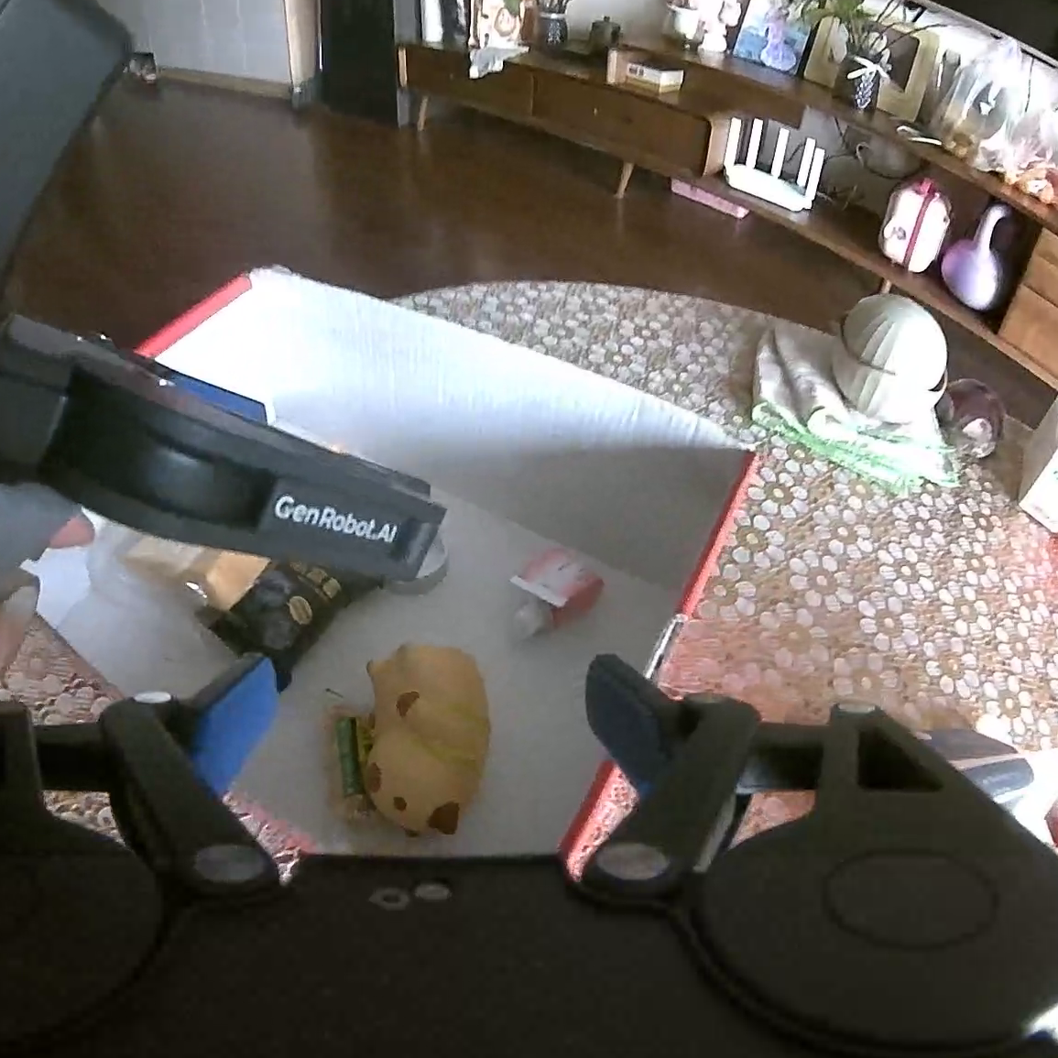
Compare the depth of the cloth at (796, 396) and the toy at (430, 719). Which is farther?
cloth
Am I right that the toy at (430, 719) is wider than 85 mm? Yes or no?
No
Distance, the toy at (430, 719) to the cloth at (796, 396) in millimetres? A rough figure will do.
351
